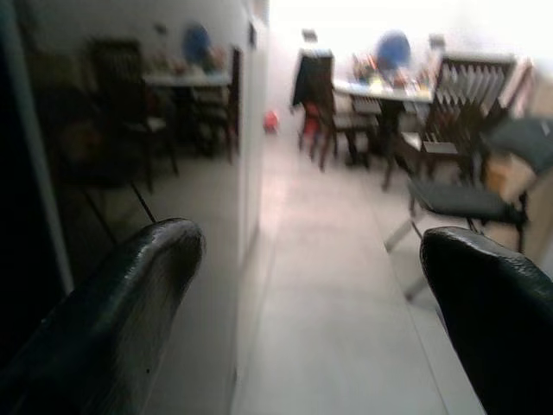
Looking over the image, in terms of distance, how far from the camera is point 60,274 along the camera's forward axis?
152mm

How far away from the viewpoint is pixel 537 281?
2.57 inches

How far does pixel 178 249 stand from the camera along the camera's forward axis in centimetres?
8.5

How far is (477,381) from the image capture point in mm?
78

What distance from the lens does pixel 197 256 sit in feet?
0.339

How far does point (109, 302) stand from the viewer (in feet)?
0.195

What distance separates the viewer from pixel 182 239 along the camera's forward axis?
0.289 feet

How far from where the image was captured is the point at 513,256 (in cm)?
7.3

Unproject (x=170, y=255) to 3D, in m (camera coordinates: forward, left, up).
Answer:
(0.080, 0.024, -0.011)

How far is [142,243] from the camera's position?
2.94 inches

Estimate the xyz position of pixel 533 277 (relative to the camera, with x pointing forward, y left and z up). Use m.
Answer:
(0.066, -0.050, -0.013)

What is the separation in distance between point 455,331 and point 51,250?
0.152 m

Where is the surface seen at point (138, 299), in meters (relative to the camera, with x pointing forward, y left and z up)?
(0.064, 0.025, -0.017)
